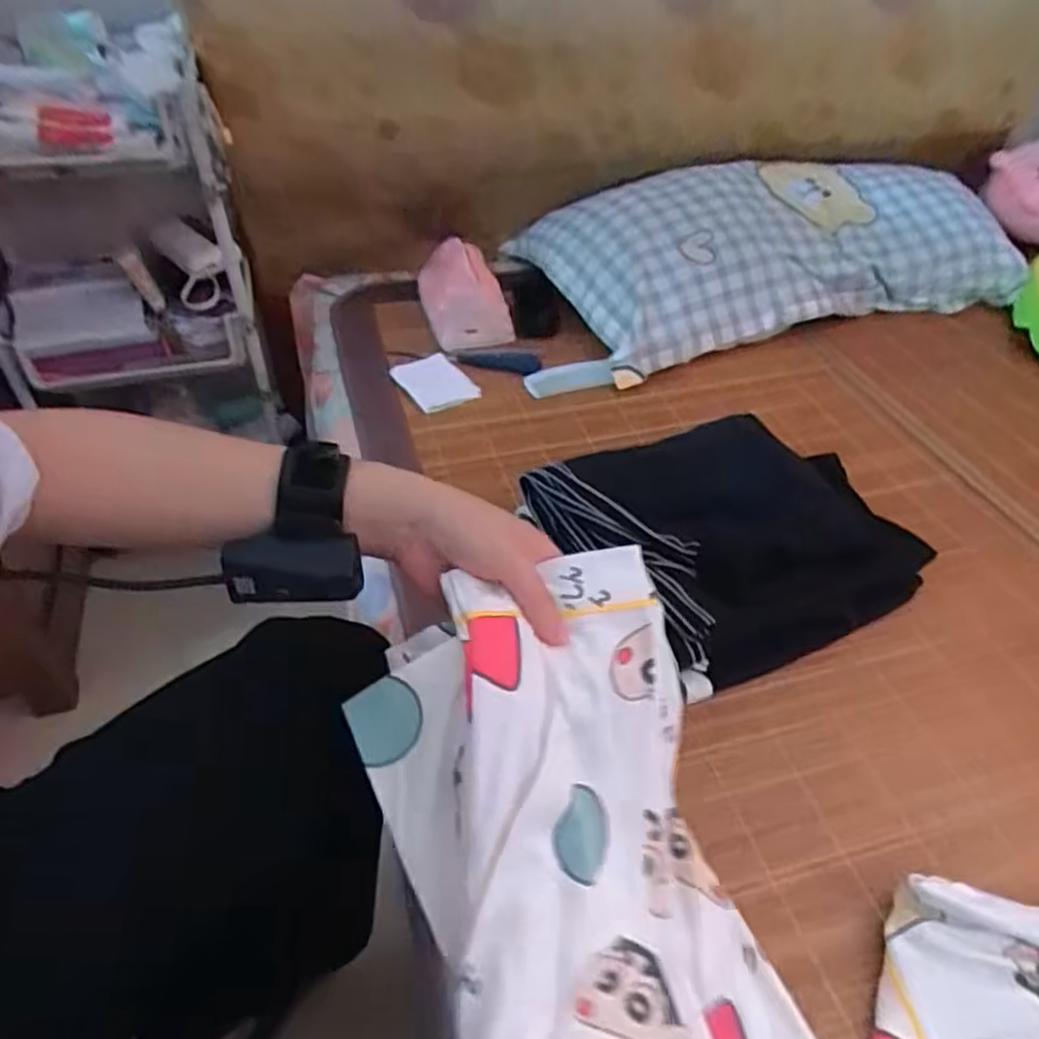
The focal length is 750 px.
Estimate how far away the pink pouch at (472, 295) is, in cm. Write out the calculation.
Endpoints: (448, 238), (489, 348)
True span ≈ 14.3 cm
Span in the image = √((489 - 448)² + (348 - 238)²) = 117 px
Depth = focal length × true span / span in the image = 750 × 14.3 / 117 = 91.7 cm
